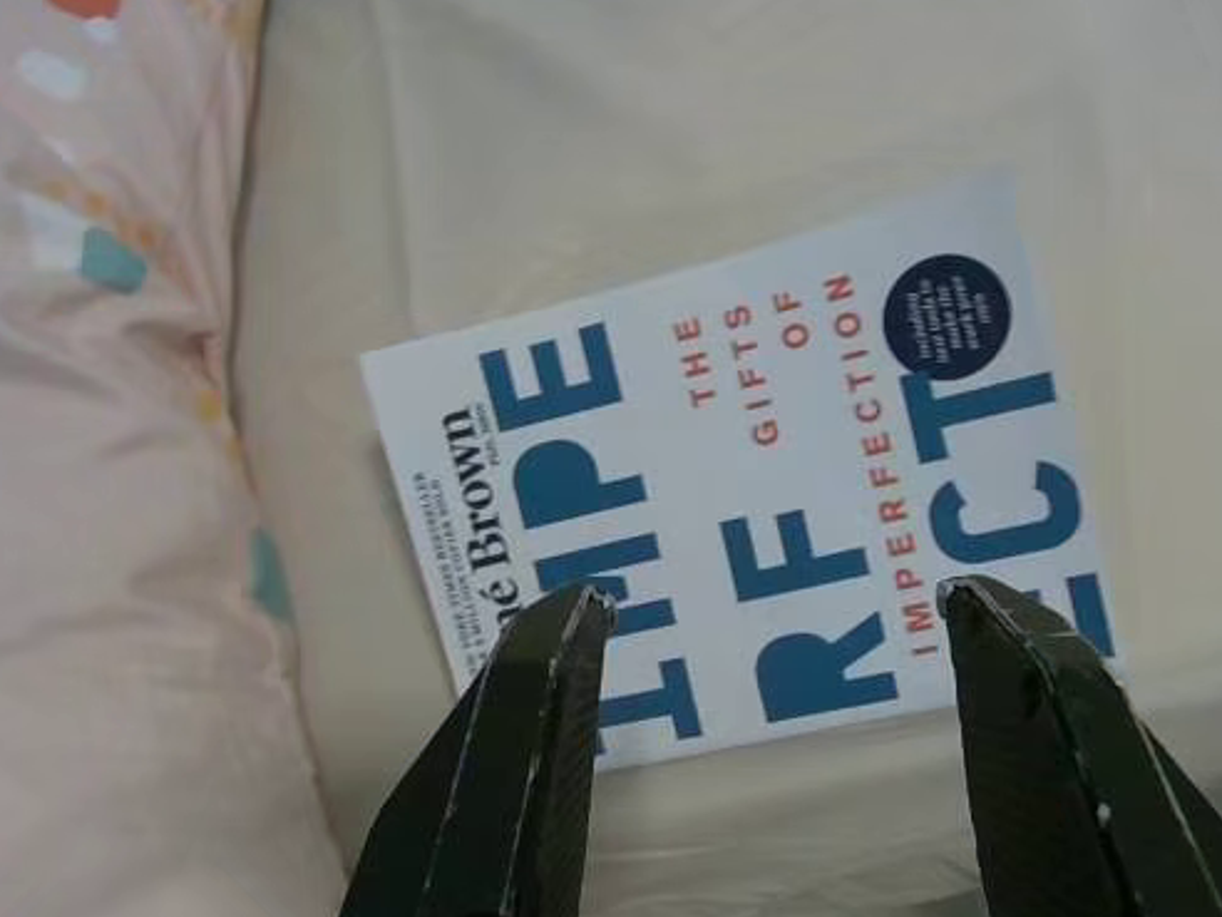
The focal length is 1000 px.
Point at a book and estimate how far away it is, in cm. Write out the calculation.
Pixel: (793, 433)
Edge pixels: (427, 597), (1069, 411)
Apparent span = √((1069 - 427)² + (597 - 411)²) = 668 px
Physical span ≈ 20.5 cm
Distance = focal length × physical span / apparent span = 1000 × 20.5 / 668 = 30.7 cm
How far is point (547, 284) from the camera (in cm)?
38.8
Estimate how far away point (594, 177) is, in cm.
40.5
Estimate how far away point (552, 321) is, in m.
0.312
